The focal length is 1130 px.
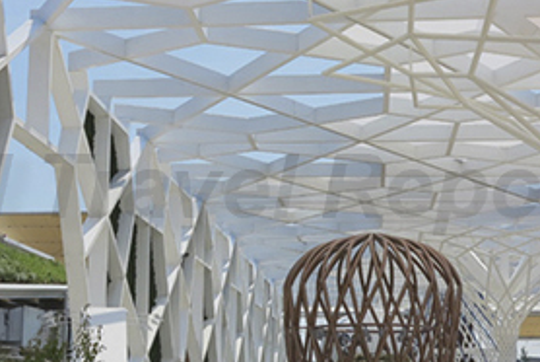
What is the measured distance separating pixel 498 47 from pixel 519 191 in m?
12.5

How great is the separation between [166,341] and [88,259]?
6.24 metres

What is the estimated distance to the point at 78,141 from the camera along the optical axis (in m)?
17.5

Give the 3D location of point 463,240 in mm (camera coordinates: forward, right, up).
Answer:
(36609, 6226, -1914)

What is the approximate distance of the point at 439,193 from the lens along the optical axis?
1135 inches

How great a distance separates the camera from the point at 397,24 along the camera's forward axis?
15.9 meters

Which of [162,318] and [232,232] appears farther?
[232,232]

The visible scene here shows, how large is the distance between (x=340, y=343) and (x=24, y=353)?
969cm

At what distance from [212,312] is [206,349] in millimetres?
1282

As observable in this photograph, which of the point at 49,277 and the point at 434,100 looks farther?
the point at 49,277

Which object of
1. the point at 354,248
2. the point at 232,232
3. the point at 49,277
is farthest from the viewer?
the point at 232,232

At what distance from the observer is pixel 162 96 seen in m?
19.4

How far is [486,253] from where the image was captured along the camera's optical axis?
123 ft

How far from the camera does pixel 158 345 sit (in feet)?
76.9

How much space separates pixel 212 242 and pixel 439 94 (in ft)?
51.0

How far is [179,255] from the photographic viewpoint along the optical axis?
2534cm

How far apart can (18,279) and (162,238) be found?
22.2 ft

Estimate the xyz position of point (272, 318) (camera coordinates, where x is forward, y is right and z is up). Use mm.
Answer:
(51477, 127, -6265)

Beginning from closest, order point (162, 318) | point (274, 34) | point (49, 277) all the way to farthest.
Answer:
point (274, 34) → point (162, 318) → point (49, 277)

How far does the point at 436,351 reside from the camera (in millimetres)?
19419

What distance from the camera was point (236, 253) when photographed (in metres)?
37.6

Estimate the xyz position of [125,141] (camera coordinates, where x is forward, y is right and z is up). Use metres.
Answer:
(21.08, -2.72, 0.75)
